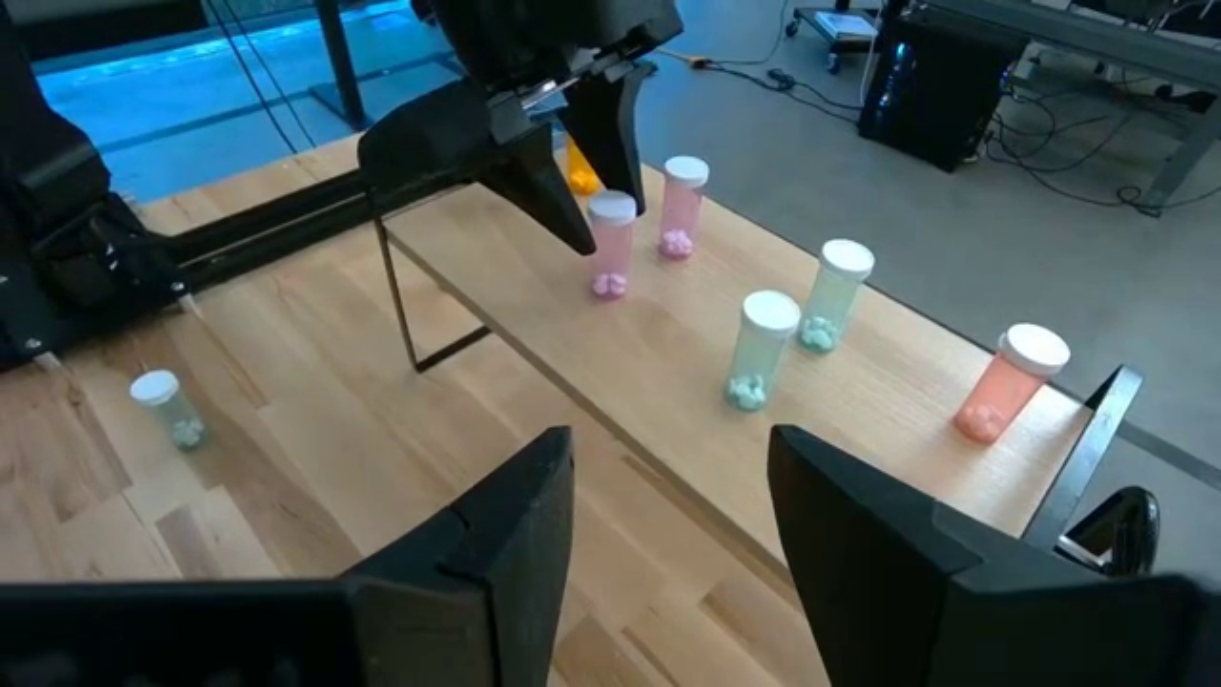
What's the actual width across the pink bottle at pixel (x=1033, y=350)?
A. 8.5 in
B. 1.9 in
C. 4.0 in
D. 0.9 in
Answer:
D
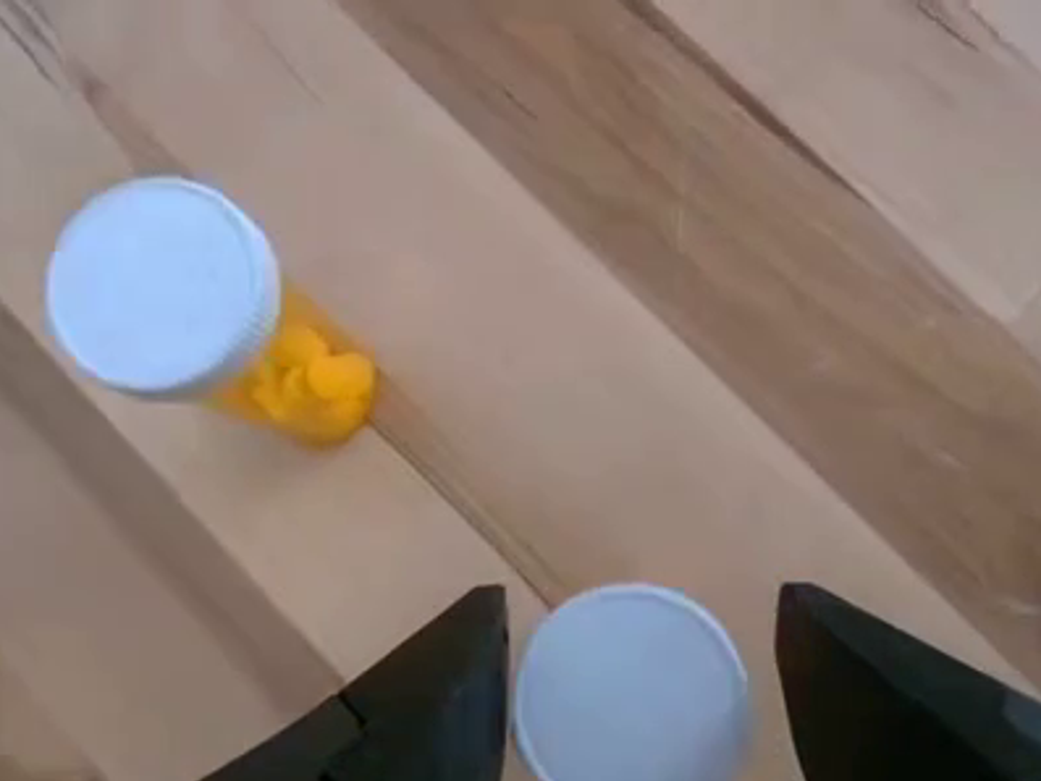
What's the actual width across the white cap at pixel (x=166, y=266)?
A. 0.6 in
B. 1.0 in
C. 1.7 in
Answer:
B
